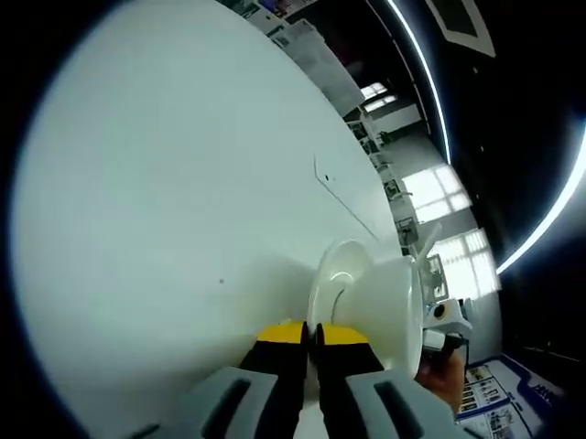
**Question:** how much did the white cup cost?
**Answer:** Can't tell the cup's price from a photo.

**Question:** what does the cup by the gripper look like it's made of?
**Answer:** glossy ceramic or plastic

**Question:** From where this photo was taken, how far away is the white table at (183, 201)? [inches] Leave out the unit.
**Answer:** 4.2

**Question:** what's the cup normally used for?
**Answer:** holding drinks

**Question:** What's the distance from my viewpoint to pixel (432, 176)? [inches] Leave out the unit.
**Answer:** 177.3

